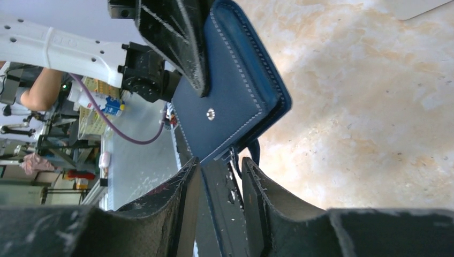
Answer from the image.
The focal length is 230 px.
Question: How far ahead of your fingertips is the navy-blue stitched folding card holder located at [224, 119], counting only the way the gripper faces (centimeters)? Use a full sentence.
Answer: The approach depth from the fingertips to the navy-blue stitched folding card holder located at [224, 119] is about 2.0 cm.

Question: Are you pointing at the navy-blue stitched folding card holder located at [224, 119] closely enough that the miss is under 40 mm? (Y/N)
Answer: Y

